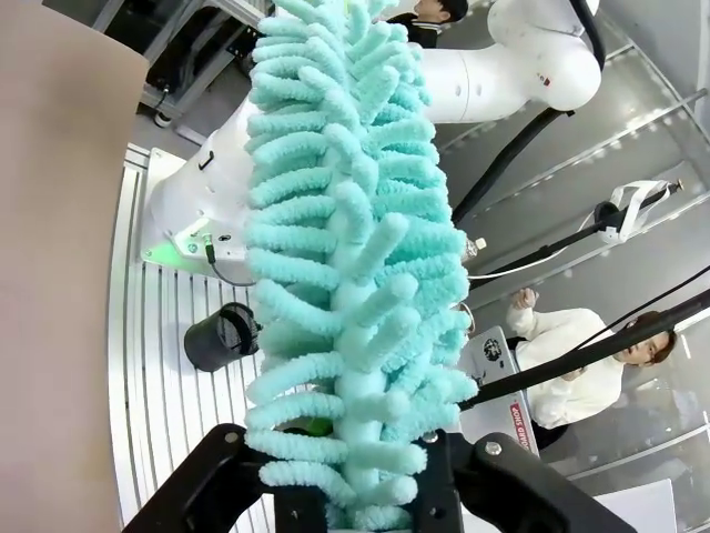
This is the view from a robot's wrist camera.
What distance is the point at <54, 369> from the camera at?
A) 323 millimeters
B) 496 millimeters
A
I'd like to know which is nearer the camera: the point at <608, 420> or the point at <486, 299>.
A) the point at <486, 299>
B) the point at <608, 420>
B
closest to cam between the point at <34, 202> and the point at <568, 262>?
A) the point at <568, 262>
B) the point at <34, 202>
B
Please compare the point at <316, 213> and the point at <46, 411> and say which is nearer to the camera.
A) the point at <46, 411>
B) the point at <316, 213>
B
how far is it the point at <316, 213> to the point at <34, 202>
A) 481 millimeters
B) 292 millimeters
A
Between the point at <486, 299> and the point at <54, 369>, how far is it?
A) 2501 millimeters
B) 3886 millimeters
A
